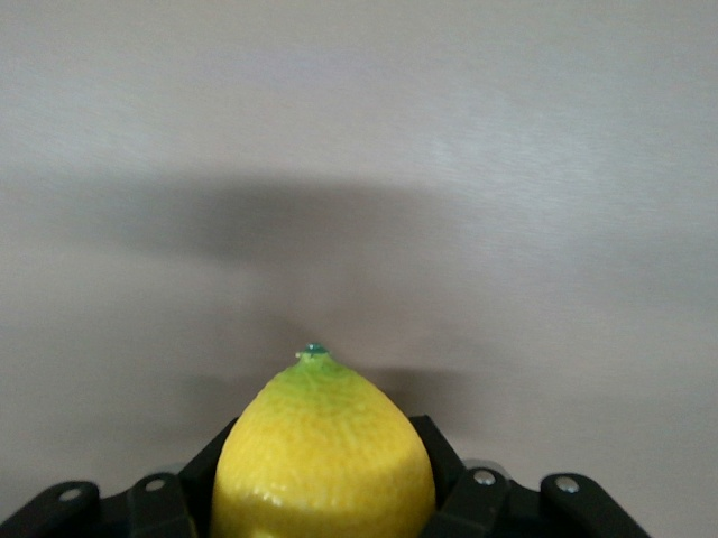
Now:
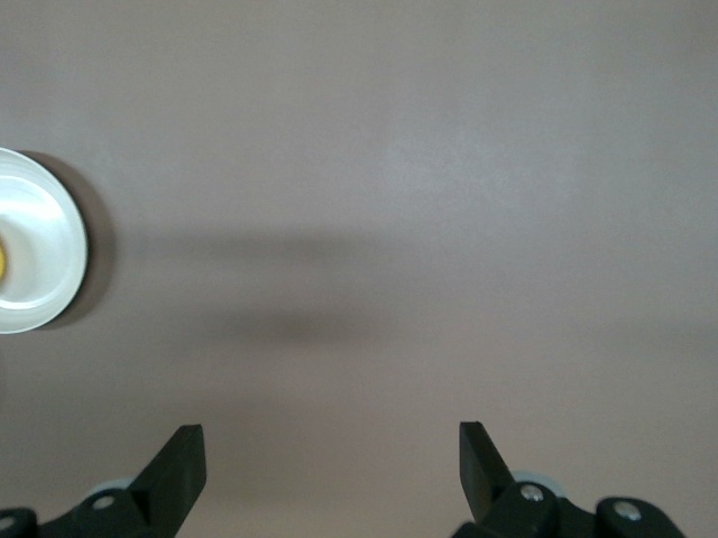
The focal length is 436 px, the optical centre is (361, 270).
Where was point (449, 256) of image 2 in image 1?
[698, 355]
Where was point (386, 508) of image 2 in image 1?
out of view
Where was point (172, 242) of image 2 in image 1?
[0, 248]
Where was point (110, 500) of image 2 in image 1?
on the gripper
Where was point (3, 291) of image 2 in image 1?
out of view
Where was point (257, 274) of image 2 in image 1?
[204, 346]
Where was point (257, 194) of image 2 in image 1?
[218, 146]
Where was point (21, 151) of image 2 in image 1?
out of view
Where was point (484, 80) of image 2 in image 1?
out of view
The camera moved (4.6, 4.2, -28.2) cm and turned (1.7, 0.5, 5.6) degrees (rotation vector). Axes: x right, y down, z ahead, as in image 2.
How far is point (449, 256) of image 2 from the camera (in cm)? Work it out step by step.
Match in image 1: (698, 355)
Lens distortion: small
With the camera's turn undone = (698, 355) rotated by (-1.7, -0.5, -5.6) degrees = (701, 335)
Shift in x = 701 - 449 = 252 px
Pixels from centre = 701 - 361 = 340 px
Depth = (focal length · move right - pixels from centre · move ahead) / shift = (436 · 4.6 - 340 · (-28.2)) / 252 = (2005.6 - (-9588)) / 252 = 11593.6 / 252 = 46.0 cm
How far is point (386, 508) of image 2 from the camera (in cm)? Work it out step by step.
Match in image 1: out of view, so can't triangulate
Depth by eye ≈ 49.7 cm
